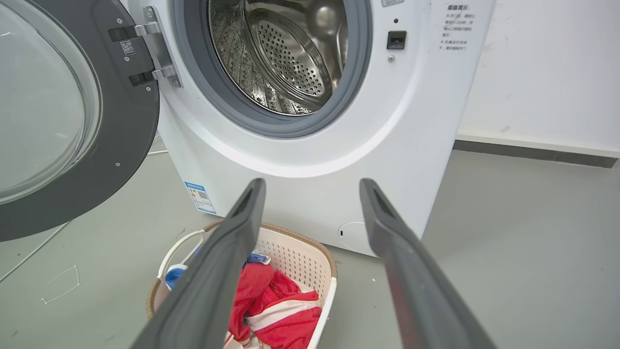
Compare the depth of the perforated steel drum at pixel (291, 58) and the spot at pixel (74, 201). Which is farther? Answer: Of the two, the perforated steel drum at pixel (291, 58) and the spot at pixel (74, 201), the farther is the perforated steel drum at pixel (291, 58).
How far back from the lens is the spot at pixel (173, 52)? Answer: The photo places the spot at pixel (173, 52) at a depth of 0.440 m.
Hey, which is nearer the camera, the spot at pixel (333, 54) or the spot at pixel (424, 186)? Answer: Between the spot at pixel (333, 54) and the spot at pixel (424, 186), the one closer to the camera is the spot at pixel (424, 186).
Give an estimate of the distance between the perforated steel drum at pixel (291, 58) and the spot at pixel (311, 30). Answer: The Euclidean distance from the perforated steel drum at pixel (291, 58) to the spot at pixel (311, 30) measures 0.100 m.
